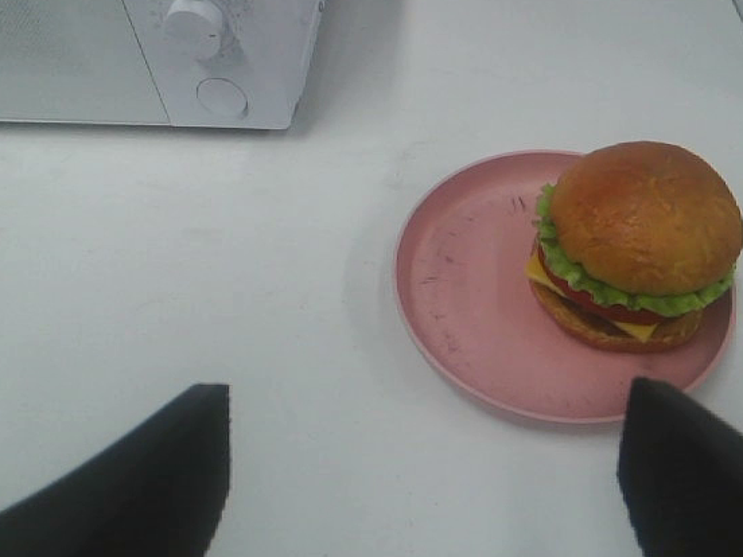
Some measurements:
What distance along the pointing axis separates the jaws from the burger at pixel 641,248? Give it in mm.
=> 230
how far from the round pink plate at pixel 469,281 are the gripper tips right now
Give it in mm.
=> 328
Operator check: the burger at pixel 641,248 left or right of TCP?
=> right
